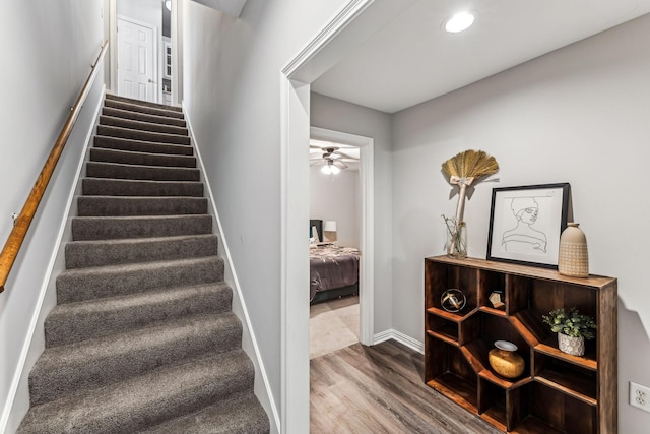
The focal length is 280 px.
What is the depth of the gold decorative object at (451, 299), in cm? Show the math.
Edges: (440, 300), (466, 300)
Actual size ~ 20.5 cm
Apparent size = 466 - 440 = 26 px
Depth = focal length * actual size / apparent size = 280 * 20.5 / 26 = 220.8 cm
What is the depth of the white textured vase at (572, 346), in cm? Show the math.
Edges: (557, 344), (584, 344)
Actual size ~ 14.4 cm
Apparent size = 584 - 557 = 27 px
Depth = focal length * actual size / apparent size = 280 * 14.4 / 27 = 149.3 cm
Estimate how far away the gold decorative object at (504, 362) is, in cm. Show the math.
Edges: (506, 340), (506, 378)
Actual size ~ 24.0 cm
Apparent size = 378 - 340 = 38 px
Depth = focal length * actual size / apparent size = 280 * 24.0 / 38 = 176.8 cm
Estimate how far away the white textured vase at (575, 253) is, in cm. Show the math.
Edges: (573, 222), (573, 277)
Actual size ~ 29.1 cm
Apparent size = 277 - 222 = 55 px
Depth = focal length * actual size / apparent size = 280 * 29.1 / 55 = 148.1 cm
